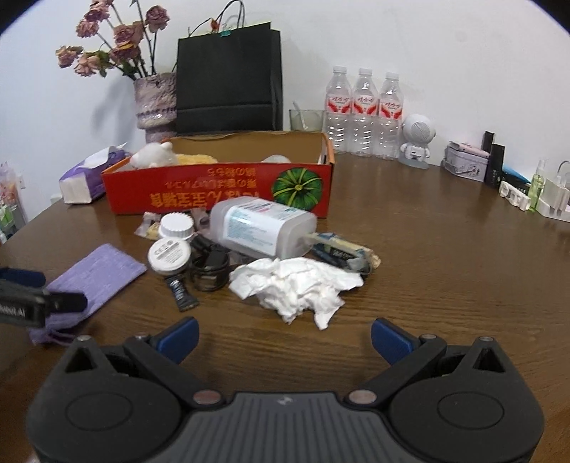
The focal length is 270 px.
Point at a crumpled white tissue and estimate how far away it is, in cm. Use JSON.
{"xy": [296, 285], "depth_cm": 18.5}
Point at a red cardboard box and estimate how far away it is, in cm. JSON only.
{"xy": [221, 192], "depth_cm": 31.1}
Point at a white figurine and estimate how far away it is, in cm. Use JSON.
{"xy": [419, 142], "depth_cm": 53.6}
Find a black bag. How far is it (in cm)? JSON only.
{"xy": [228, 78], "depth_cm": 49.3}
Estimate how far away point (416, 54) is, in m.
0.451
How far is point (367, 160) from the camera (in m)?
0.575
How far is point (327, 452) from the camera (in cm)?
3.9
